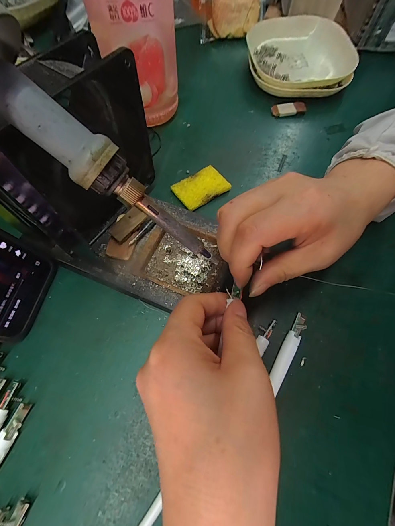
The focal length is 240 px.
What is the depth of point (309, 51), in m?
0.329
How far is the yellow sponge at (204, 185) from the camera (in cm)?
26.8
